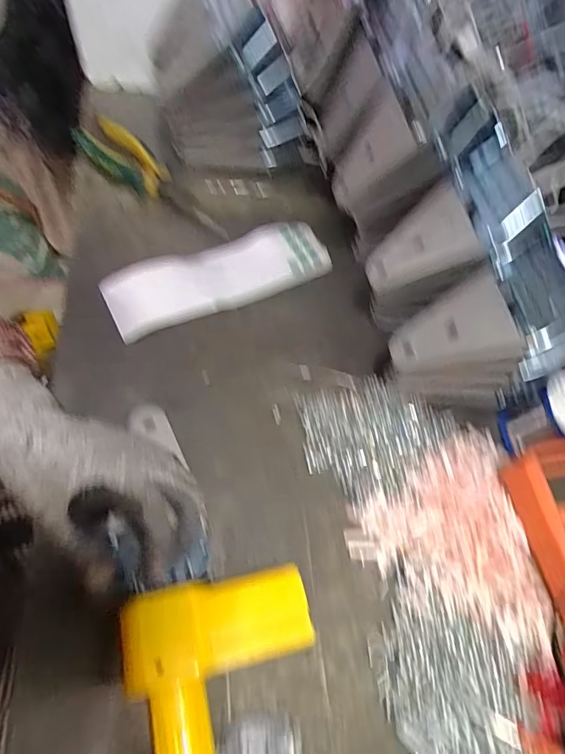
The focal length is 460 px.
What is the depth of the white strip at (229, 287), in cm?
44.4
